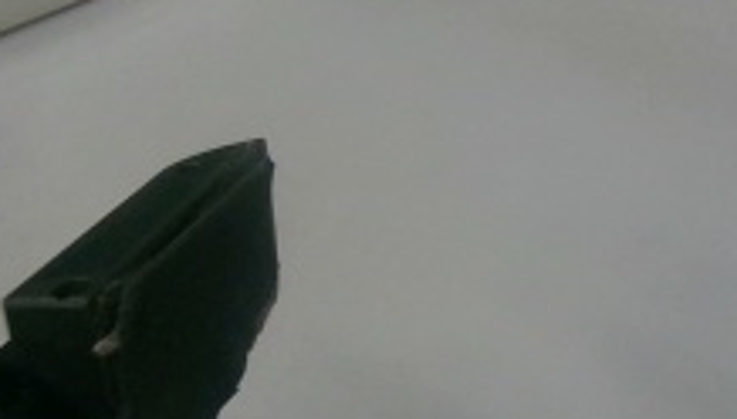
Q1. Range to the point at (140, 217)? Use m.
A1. 0.078 m.

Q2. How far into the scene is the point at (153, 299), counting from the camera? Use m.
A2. 0.072 m.

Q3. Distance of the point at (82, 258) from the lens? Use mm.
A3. 73 mm.

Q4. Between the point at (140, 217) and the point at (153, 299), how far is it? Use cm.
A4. 1.0 cm.

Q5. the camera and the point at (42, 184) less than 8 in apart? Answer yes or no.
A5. No.

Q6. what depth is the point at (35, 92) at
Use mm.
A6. 385 mm.

